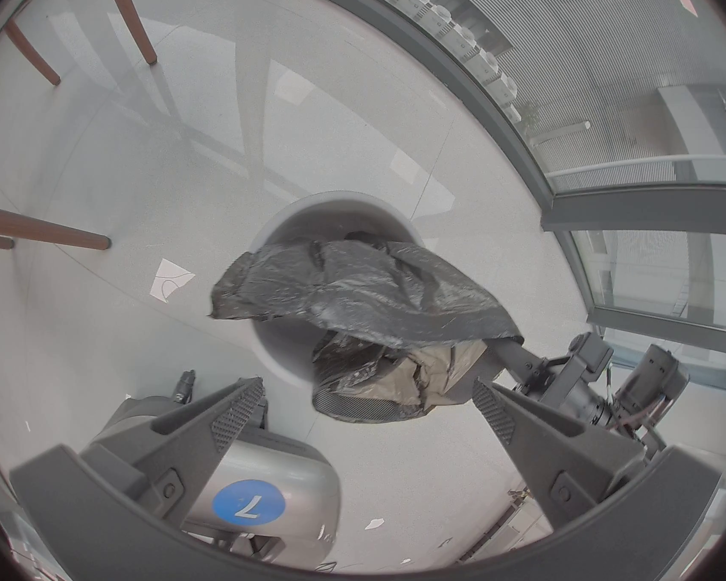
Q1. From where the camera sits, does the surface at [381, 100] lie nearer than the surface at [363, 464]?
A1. yes

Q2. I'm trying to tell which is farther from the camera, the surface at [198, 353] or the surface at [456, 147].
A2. the surface at [456, 147]

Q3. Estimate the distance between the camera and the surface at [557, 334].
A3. 44.7 in

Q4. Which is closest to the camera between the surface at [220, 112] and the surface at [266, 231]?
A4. the surface at [266, 231]

